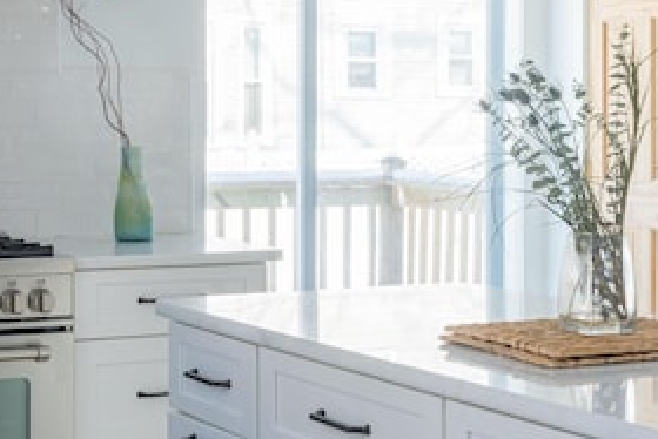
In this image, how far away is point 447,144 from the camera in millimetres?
7393

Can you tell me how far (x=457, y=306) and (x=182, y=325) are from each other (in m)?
0.56

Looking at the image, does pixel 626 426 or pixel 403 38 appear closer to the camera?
pixel 626 426

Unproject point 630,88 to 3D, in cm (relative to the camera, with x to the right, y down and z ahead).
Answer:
(49, -21, 268)

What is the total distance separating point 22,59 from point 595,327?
8.80 feet

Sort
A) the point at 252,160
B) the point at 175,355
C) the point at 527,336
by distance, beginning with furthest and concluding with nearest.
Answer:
the point at 252,160 > the point at 175,355 > the point at 527,336

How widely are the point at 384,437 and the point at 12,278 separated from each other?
1.92 m

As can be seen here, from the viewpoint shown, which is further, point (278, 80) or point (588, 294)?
point (278, 80)

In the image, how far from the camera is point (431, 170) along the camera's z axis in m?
7.35

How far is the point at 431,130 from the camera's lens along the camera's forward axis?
7346mm

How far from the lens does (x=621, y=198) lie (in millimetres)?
2588

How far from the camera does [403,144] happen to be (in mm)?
7281

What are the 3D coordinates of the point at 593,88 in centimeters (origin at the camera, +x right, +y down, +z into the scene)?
(112, -56, 699)

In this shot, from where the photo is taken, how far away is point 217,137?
22.6 ft

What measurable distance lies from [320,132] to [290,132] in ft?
0.45

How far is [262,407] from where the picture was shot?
9.82ft

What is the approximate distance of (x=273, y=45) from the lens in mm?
6986

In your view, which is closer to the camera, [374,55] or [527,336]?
[527,336]

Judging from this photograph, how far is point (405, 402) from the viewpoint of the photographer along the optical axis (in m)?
2.51

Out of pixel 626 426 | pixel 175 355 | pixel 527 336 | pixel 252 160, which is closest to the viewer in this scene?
pixel 626 426

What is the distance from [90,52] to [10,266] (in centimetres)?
94

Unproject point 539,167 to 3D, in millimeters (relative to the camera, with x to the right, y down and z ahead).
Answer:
(334, -82, 2634)

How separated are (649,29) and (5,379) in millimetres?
3291
